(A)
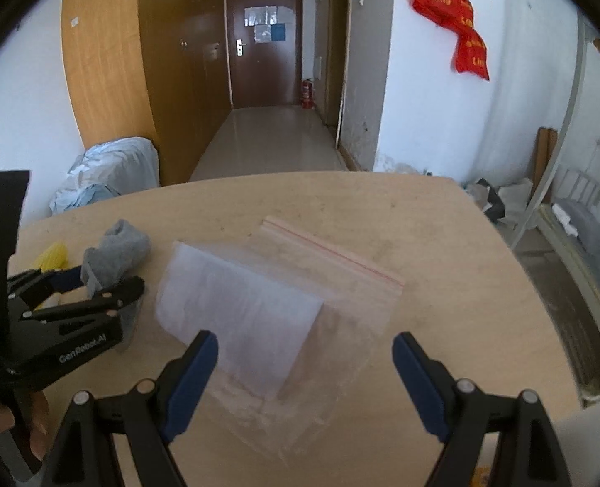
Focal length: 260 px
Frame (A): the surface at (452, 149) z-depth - 49.5 inches
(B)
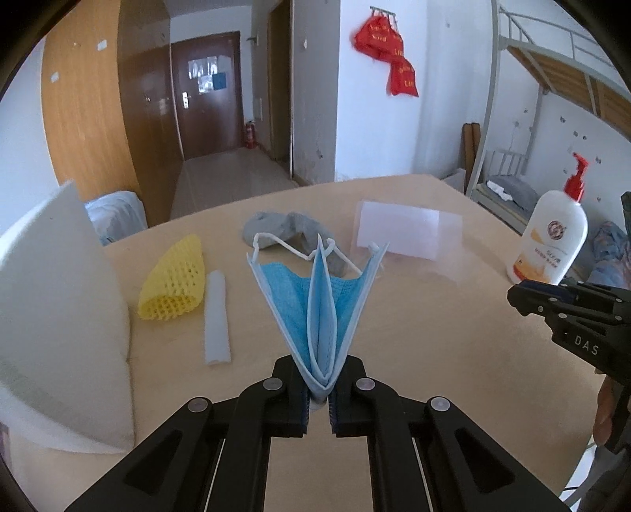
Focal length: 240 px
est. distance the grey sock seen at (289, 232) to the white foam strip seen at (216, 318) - 4.6 inches
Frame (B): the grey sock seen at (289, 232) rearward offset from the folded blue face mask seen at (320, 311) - 6.3 inches
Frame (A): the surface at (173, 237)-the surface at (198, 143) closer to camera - the surface at (173, 237)
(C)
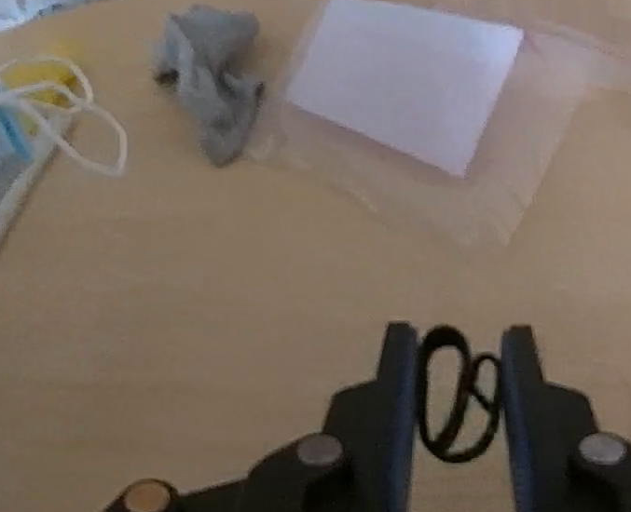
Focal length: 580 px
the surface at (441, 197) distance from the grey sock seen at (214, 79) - 4.8 inches
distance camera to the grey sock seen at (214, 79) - 10.2 inches
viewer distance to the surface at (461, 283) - 7.7 inches
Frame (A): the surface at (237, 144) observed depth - 86.1 inches
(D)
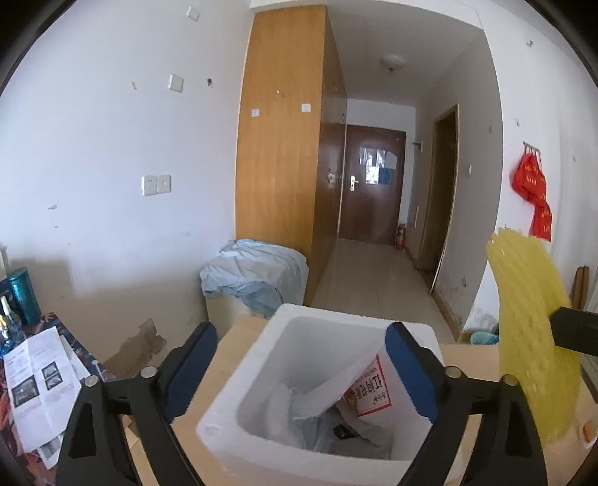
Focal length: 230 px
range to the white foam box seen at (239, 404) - 4.9 inches
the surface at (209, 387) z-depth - 11.5 inches
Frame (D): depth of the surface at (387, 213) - 139.7 inches
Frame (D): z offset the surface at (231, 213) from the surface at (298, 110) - 11.1 inches
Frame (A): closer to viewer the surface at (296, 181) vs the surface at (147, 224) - the surface at (147, 224)
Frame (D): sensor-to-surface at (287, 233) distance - 60.5 inches
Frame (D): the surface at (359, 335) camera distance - 8.7 inches
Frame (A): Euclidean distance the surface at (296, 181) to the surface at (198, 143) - 78.9 inches
